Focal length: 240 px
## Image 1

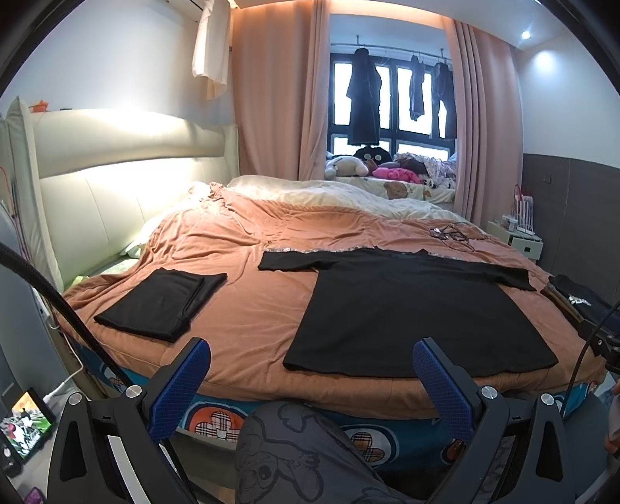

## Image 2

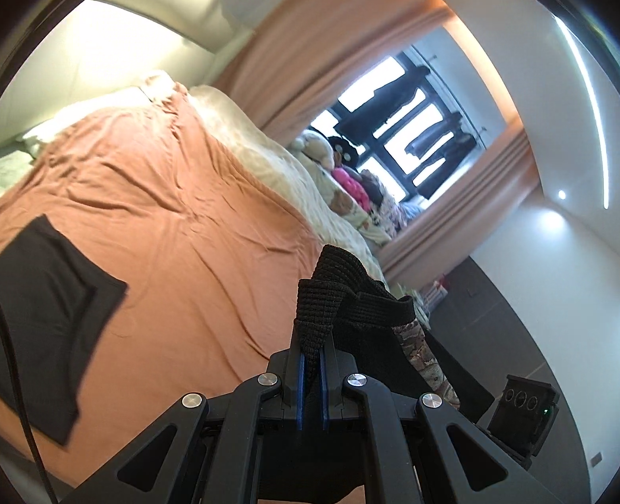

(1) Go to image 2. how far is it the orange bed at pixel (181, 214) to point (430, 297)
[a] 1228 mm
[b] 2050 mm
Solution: [b]
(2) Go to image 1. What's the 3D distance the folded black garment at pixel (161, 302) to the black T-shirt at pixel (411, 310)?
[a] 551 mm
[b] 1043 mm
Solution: [a]
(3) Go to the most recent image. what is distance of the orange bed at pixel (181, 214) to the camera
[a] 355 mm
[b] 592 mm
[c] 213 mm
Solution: [b]
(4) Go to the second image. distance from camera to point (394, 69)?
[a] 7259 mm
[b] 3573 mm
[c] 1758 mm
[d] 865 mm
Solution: [c]
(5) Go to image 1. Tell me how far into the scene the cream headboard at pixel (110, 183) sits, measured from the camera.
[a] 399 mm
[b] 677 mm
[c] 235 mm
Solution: [b]
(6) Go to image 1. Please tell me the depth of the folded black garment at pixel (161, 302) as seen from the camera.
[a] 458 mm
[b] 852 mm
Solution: [a]
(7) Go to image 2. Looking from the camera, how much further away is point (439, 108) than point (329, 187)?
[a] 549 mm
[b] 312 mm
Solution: [b]
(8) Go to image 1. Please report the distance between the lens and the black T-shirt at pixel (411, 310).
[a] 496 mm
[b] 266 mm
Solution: [a]
